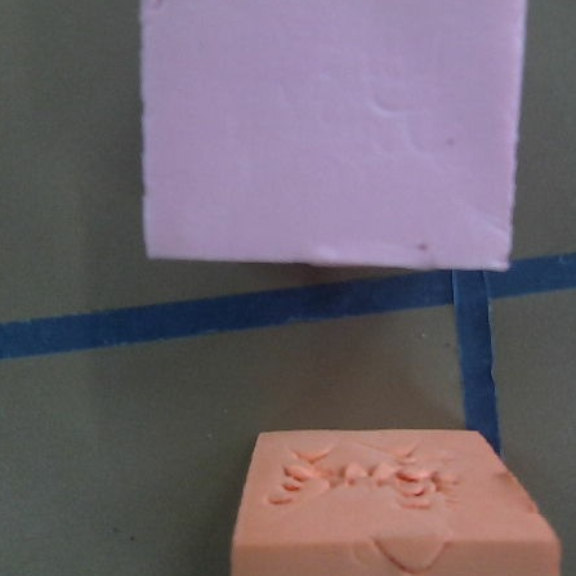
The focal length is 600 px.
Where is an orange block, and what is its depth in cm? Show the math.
Position in the image: (348, 510)
Endpoints: (240, 512), (537, 512)
Span in pixels = 537 − 240 = 297 px
Actual span ≈ 5.9 cm
Distance = focal length × actual span ÷ span in pixels = 600 × 5.9 ÷ 297 = 11.9 cm
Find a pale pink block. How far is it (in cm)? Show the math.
Position in the image: (331, 117)
Endpoints: (143, 122), (517, 122)
Span in pixels = 517 − 143 = 374 px
Actual span ≈ 6.1 cm
Distance = focal length × actual span ÷ span in pixels = 600 × 6.1 ÷ 374 = 9.8 cm
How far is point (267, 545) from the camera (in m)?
0.106
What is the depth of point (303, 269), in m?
0.160
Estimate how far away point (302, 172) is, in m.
0.099
